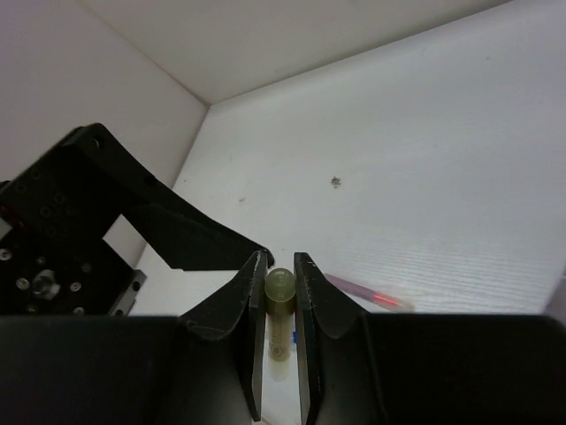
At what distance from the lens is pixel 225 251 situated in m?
0.20

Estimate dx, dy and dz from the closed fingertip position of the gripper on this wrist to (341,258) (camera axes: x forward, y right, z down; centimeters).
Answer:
(28.1, 7.6, 3.7)

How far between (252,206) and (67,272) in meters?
0.43

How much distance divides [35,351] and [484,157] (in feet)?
1.38

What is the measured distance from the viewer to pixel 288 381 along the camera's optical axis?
0.40m

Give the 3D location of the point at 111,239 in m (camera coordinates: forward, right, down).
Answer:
(0.746, -0.362, 0.061)

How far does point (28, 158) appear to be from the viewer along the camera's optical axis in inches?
24.95

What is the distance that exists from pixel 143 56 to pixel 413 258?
732mm

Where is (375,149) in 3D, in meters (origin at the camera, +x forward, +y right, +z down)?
(0.476, 0.130, -0.084)

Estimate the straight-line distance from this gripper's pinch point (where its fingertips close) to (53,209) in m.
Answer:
0.11

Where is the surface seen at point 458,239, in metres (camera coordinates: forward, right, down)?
(0.348, 0.179, 0.029)

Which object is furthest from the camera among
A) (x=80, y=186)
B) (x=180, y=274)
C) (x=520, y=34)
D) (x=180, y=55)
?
(x=180, y=55)

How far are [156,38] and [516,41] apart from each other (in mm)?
648

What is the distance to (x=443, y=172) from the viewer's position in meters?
0.39

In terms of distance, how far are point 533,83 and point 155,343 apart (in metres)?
0.47

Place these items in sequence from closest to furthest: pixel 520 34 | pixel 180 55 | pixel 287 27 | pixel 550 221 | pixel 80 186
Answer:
pixel 80 186, pixel 550 221, pixel 520 34, pixel 287 27, pixel 180 55

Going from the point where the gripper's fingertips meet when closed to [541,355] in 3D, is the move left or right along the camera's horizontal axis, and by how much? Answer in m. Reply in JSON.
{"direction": "right", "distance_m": 0.023}

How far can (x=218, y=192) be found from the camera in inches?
27.14

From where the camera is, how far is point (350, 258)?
421mm

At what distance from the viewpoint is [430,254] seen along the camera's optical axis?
359mm

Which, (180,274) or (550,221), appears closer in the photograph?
(550,221)

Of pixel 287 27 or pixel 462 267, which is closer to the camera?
pixel 462 267

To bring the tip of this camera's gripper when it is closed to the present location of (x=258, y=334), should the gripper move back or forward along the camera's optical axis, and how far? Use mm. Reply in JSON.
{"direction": "back", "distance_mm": 44}

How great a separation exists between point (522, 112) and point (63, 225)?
427mm

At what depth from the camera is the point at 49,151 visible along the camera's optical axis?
0.17 meters

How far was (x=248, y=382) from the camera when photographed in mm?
80

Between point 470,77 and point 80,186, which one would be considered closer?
point 80,186
